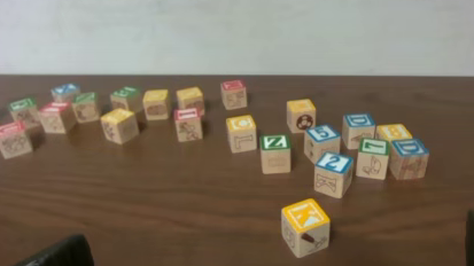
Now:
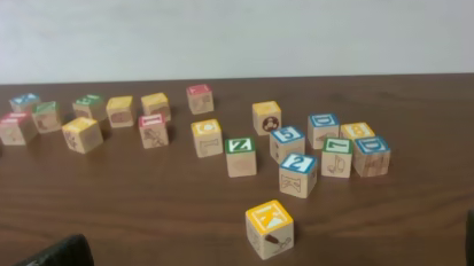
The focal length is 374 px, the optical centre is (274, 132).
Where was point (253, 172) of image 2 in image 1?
[287, 170]
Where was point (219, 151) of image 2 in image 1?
[253, 147]
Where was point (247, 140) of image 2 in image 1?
[282, 137]
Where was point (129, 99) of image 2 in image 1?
[164, 92]
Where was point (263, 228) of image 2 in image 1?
[299, 226]
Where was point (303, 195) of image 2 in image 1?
[338, 195]
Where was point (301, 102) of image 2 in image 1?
[336, 101]
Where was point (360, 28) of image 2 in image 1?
[398, 27]
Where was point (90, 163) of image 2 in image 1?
[126, 154]
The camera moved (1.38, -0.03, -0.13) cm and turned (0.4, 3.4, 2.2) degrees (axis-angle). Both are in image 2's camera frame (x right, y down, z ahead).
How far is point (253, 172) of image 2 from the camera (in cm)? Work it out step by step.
Same point in image 1: (287, 170)
Lens distortion: small
With the camera's turn undone = (287, 170) rotated by (-0.4, -3.4, -2.2) degrees = (266, 173)
Shift in x = 266 - 253 = 13 px
Pixels from centre = 266 - 274 = -8 px
Depth = (focal length * move right - pixels from centre * move ahead) / shift = (374 * 1.38 - (-8) * (-0.13)) / 13 = (516.12 - 1.04) / 13 = 515.08 / 13 = 39.6 cm
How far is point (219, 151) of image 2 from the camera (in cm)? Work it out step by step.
Same point in image 1: (253, 147)
Lens distortion: small
With the camera's turn undone = (253, 147) rotated by (-0.4, -3.4, -2.2) degrees = (231, 151)
Shift in x = 231 - 219 = 12 px
Pixels from centre = 231 - 274 = -43 px
Depth = (focal length * move right - pixels from centre * move ahead) / shift = (374 * 1.38 - (-43) * (-0.13)) / 12 = (516.12 - 5.59) / 12 = 510.53 / 12 = 42.5 cm
